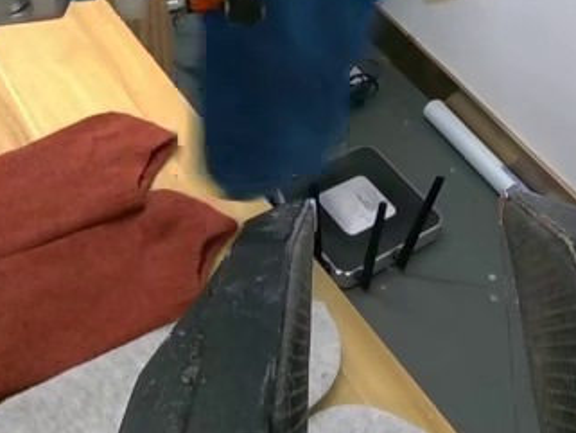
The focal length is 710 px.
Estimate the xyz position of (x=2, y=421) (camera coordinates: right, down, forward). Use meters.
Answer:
(-0.129, 0.092, 0.340)

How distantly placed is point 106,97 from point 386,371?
284mm

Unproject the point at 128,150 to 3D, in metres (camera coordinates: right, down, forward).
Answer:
(-0.104, -0.045, 0.470)

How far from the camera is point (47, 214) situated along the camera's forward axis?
1.422ft

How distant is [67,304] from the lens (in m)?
0.389

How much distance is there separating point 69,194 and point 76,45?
0.166m

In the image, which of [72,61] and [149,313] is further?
[72,61]

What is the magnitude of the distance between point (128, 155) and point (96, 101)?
0.069m

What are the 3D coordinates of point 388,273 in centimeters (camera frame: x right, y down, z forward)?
(17.1, 9.5, 119.0)

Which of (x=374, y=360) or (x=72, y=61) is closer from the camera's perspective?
(x=374, y=360)

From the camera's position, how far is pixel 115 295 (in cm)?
39.7

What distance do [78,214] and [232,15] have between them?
0.226m

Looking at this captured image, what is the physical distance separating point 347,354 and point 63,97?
0.925ft

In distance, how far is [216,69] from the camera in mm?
314

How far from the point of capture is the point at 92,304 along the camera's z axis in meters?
0.392

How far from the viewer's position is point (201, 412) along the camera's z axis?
2.59 inches

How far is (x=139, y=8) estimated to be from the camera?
256mm

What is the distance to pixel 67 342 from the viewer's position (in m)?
0.376

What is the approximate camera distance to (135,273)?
0.406 m

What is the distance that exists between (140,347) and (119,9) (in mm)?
188
